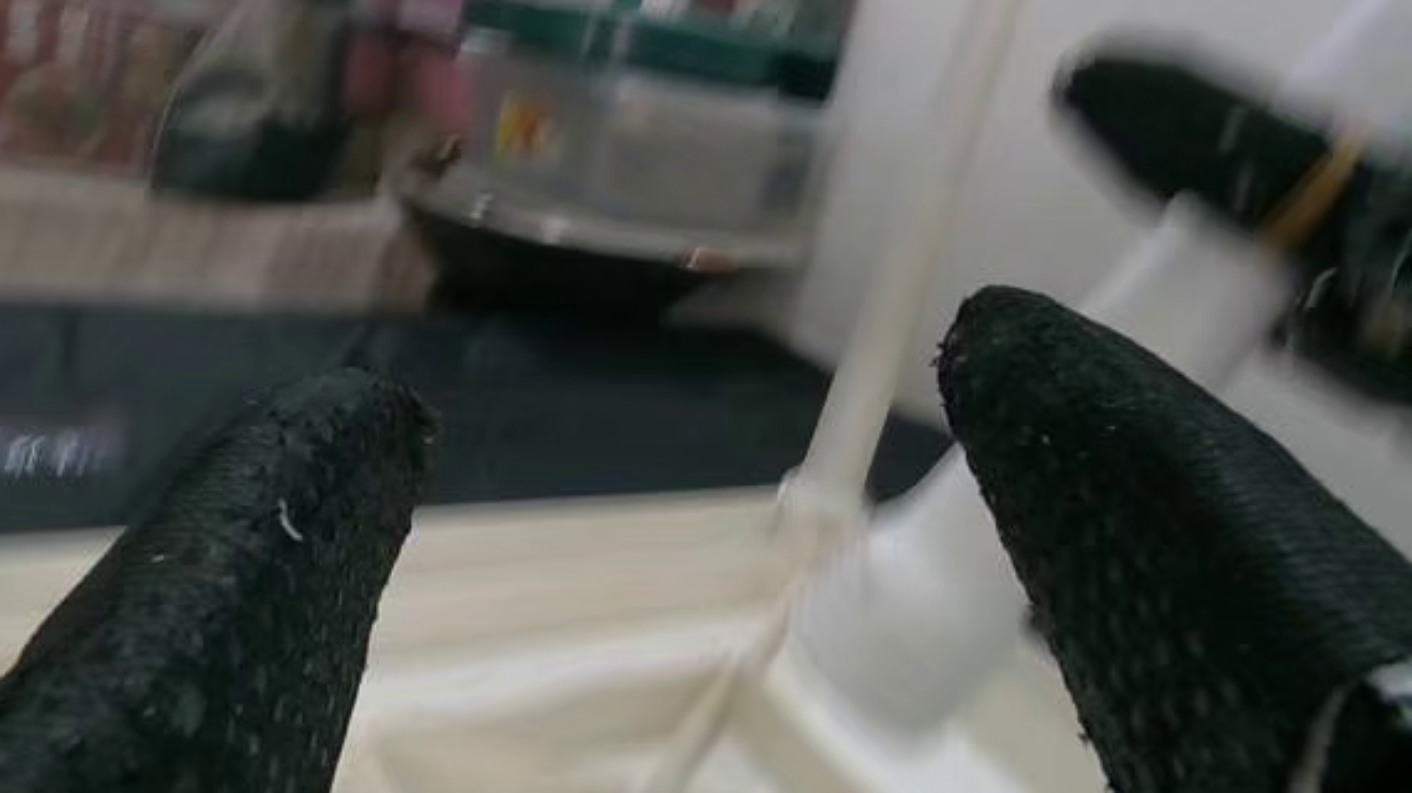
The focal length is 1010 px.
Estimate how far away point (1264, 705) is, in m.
0.06
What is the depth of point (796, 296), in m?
1.04
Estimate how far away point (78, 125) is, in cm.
99.1
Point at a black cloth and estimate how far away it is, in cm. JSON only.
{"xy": [1222, 615], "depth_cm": 6.3}
